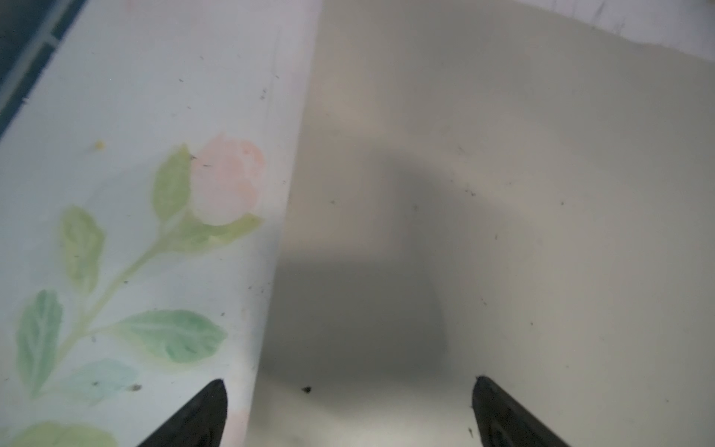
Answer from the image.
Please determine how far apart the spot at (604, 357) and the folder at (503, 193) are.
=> About 9.5 centimetres, straight-line.
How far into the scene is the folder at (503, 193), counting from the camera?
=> I'd estimate 13.7 centimetres.
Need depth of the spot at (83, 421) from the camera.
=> About 12.3 centimetres from the camera.
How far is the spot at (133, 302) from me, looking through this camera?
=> About 12.7 centimetres.
